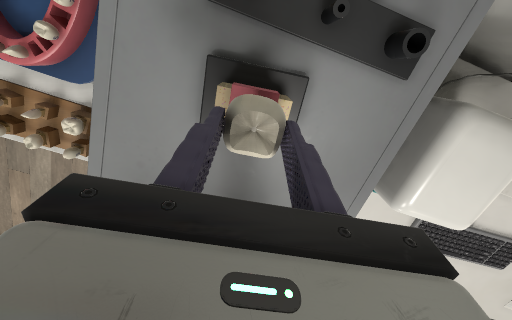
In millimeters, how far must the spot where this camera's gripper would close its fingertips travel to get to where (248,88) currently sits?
65

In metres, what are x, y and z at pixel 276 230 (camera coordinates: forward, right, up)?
(0.071, 0.006, -0.022)

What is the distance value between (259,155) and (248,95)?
51 millimetres

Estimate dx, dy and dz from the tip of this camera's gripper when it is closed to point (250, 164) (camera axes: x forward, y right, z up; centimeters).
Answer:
(16.6, -0.7, -3.8)

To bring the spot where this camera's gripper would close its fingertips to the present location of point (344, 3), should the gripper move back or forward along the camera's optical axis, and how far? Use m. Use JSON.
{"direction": "forward", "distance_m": 0.034}

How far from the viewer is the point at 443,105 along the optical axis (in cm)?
42.2

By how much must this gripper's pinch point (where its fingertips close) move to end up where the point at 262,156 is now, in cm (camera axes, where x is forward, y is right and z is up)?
(-1.5, 0.8, -2.8)

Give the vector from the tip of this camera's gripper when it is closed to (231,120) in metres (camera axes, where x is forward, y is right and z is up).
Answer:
(-0.027, -0.017, 0.000)

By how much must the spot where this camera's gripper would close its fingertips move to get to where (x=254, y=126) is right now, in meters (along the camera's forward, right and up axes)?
(-0.016, 0.001, -0.003)

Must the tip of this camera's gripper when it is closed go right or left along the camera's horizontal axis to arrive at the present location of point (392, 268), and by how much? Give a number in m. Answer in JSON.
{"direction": "right", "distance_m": 0.044}

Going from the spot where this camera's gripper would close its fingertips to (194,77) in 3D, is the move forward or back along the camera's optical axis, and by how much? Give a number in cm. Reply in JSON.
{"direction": "forward", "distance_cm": 11.1}

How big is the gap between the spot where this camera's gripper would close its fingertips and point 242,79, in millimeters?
126

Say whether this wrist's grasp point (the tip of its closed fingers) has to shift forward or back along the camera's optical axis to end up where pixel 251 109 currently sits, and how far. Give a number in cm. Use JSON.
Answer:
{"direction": "back", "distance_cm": 3.0}

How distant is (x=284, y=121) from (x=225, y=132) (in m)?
0.05

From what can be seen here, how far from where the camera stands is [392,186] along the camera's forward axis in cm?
47.7

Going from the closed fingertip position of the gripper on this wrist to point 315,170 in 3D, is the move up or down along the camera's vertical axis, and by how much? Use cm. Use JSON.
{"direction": "down", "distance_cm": 3.7}

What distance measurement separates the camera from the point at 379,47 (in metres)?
0.30

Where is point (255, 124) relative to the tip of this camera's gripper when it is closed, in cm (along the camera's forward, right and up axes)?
(-1.8, 0.2, -0.1)

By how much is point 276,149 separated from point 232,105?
5.1 cm

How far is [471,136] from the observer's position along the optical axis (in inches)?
15.38
